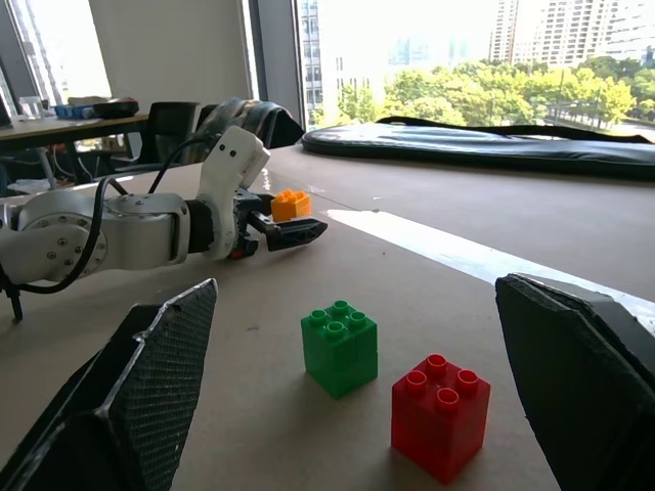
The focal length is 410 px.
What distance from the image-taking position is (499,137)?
2.090 feet

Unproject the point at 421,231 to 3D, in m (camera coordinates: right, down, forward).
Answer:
(0.101, -0.014, 0.411)

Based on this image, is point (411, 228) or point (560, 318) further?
point (411, 228)

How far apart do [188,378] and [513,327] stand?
0.071 m

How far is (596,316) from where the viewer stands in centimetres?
6.9

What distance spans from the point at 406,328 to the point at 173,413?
21.6cm

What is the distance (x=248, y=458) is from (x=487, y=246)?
27.7 centimetres

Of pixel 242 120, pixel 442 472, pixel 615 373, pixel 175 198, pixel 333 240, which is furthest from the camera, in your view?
pixel 242 120

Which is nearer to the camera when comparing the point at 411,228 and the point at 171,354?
the point at 171,354

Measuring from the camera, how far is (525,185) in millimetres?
511

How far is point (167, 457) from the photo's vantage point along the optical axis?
0.234 ft

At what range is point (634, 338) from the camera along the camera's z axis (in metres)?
0.064

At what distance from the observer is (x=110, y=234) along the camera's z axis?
0.299 meters

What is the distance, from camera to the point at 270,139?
1003mm

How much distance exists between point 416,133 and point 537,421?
2.291 feet

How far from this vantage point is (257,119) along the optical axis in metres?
0.977

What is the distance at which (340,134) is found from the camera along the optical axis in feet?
2.582

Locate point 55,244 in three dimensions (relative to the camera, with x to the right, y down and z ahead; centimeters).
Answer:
(-18.5, 0.0, 28.0)

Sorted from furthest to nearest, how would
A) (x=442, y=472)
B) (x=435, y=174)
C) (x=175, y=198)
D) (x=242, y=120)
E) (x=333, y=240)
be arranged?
(x=242, y=120), (x=435, y=174), (x=333, y=240), (x=175, y=198), (x=442, y=472)

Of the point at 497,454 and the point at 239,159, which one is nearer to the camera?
the point at 497,454

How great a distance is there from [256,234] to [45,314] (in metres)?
0.198

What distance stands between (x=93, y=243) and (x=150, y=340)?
25.1cm

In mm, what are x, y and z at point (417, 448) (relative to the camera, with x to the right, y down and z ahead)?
(43, 90, 178)
